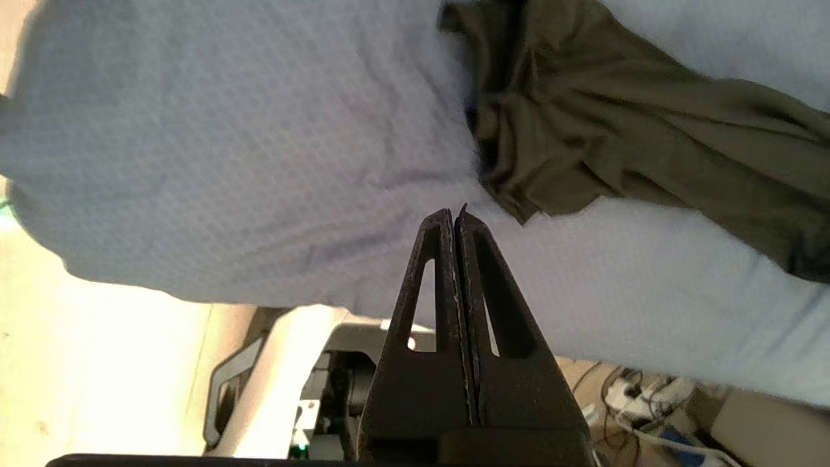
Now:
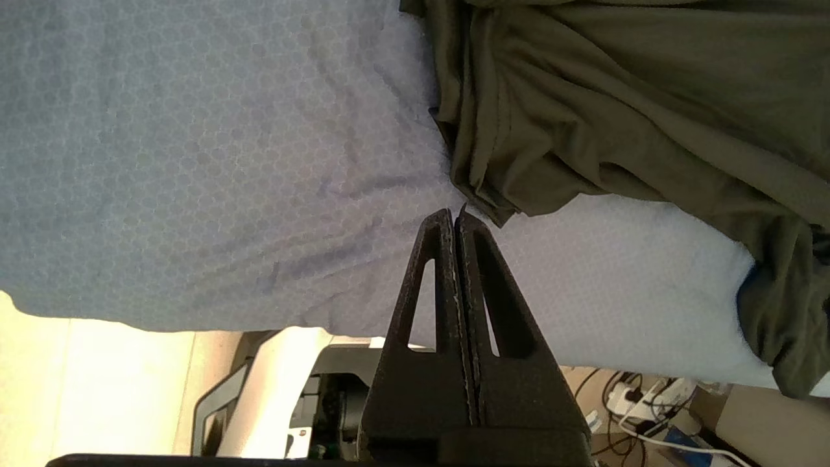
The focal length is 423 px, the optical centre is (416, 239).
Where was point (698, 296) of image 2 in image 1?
[706, 300]
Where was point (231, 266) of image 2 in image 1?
[270, 246]
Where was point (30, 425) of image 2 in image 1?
[55, 379]
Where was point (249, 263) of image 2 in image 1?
[287, 244]
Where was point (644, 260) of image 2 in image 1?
[657, 263]
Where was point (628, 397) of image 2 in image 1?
[626, 392]
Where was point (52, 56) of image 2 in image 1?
[123, 43]
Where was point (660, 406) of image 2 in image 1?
[658, 403]
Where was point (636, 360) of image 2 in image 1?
[640, 359]
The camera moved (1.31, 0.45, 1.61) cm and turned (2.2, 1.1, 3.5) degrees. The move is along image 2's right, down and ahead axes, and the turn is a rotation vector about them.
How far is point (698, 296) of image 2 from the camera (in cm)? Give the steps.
Match in image 1: (706, 300)
Lens distortion: small
With the camera's turn undone = (706, 300) rotated by (-2.2, -1.1, -3.5) degrees = (699, 298)
Shift in y = 298 - 296 = 2 px, too small to triangulate
Depth by eye ≈ 40.2 cm
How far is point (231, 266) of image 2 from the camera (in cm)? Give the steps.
Match in image 1: (270, 246)
Lens distortion: small
With the camera's turn undone = (270, 246) rotated by (-2.2, -1.1, -3.5) degrees = (262, 272)
Shift in x = 262 - 231 = 31 px
Pixels from centre = 262 - 416 = -154 px
Depth = (focal length × move right - pixels from centre × move ahead) / shift = (423 × 1.31 - (-154) × 1.61) / 31 = (554.13 - (-247.94)) / 31 = 802.07 / 31 = 25.9 cm
